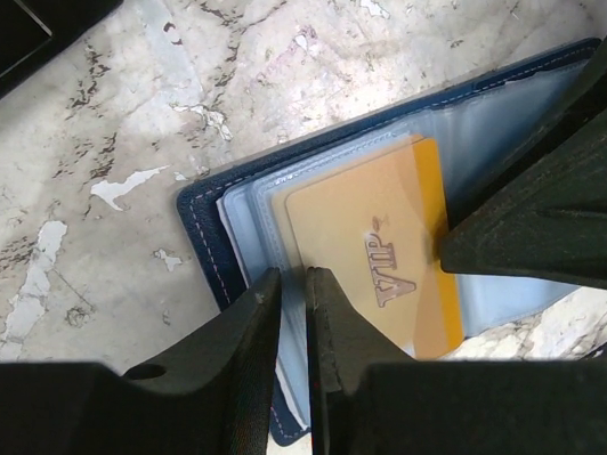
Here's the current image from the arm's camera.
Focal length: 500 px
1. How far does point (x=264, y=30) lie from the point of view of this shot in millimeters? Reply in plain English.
Point (x=264, y=30) lies at roughly 135 millimeters from the camera.
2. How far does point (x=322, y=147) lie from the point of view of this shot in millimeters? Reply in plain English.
Point (x=322, y=147) lies at roughly 150 millimeters from the camera.
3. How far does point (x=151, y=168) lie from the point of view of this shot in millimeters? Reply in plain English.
Point (x=151, y=168) lies at roughly 137 millimeters from the camera.
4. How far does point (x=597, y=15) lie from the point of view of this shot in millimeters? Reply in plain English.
Point (x=597, y=15) lies at roughly 175 millimeters from the camera.
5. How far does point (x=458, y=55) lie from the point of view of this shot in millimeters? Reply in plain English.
Point (x=458, y=55) lies at roughly 160 millimeters from the camera.
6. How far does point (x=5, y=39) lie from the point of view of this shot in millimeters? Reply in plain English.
Point (x=5, y=39) lies at roughly 85 millimeters from the camera.
